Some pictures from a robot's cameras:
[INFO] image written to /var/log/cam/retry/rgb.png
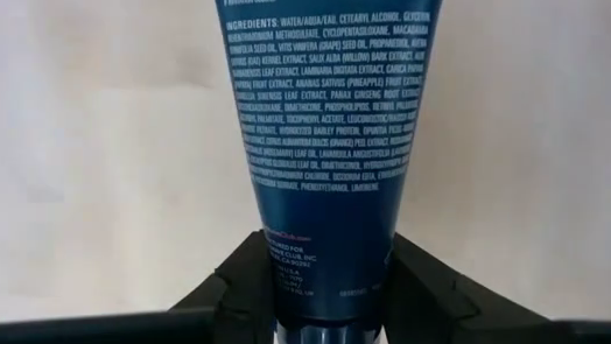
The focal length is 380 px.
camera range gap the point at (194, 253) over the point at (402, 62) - 8.8 cm
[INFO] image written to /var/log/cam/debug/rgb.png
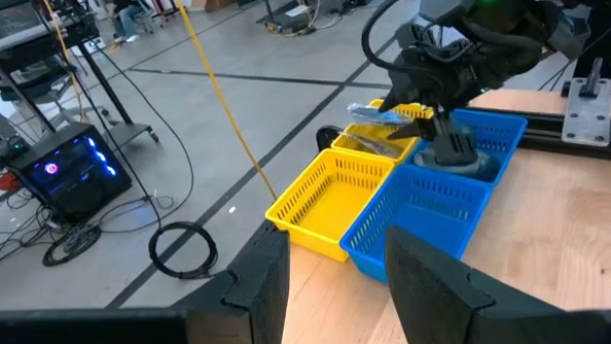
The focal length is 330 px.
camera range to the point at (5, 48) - 186.6 cm
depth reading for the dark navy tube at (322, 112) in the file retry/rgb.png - 6.4 cm
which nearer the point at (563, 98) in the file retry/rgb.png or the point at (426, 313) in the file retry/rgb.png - the point at (426, 313) in the file retry/rgb.png
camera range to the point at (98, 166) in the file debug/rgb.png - 205.0 cm
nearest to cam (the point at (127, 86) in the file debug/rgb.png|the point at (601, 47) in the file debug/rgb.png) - the point at (601, 47) in the file debug/rgb.png
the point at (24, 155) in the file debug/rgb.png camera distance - 182.0 cm
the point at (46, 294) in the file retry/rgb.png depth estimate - 17.0 cm
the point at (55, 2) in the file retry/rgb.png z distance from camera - 13.4 cm
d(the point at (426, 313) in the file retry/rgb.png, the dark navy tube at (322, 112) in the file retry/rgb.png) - 4.0 cm
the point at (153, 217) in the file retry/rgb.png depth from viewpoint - 14.9 cm
